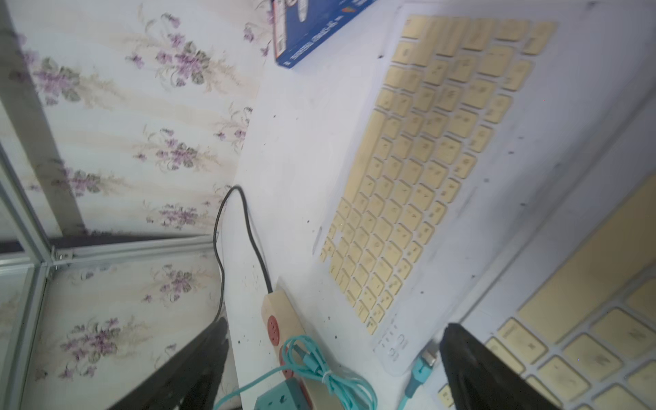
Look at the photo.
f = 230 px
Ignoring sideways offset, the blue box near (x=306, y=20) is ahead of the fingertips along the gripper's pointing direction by ten inches.
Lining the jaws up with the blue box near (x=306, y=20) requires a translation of one inch to the left and six inches up.
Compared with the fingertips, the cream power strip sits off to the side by three inches to the left.
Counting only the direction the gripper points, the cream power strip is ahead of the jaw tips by six inches.
